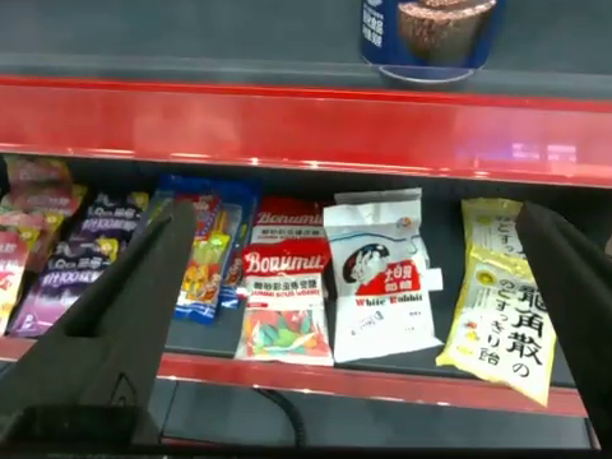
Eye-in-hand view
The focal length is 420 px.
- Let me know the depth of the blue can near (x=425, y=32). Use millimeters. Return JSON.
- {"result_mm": 180}
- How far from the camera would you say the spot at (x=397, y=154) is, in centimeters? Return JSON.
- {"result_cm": 20.9}
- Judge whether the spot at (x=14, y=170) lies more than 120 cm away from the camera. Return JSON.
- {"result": false}
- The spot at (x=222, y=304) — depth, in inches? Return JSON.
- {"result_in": 23.1}
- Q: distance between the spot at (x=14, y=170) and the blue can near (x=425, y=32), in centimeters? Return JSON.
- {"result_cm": 79.7}
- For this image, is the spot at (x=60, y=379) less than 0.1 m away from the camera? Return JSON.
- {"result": true}
